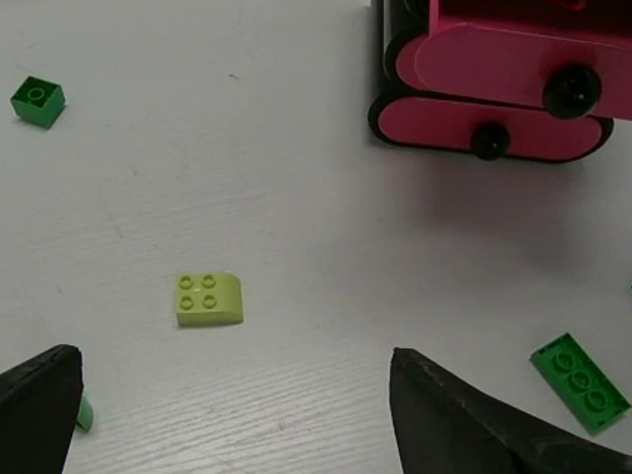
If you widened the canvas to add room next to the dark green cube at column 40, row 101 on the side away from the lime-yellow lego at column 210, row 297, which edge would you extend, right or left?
left

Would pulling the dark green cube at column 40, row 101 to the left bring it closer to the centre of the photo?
no

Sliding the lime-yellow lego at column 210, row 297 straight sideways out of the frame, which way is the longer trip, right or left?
right

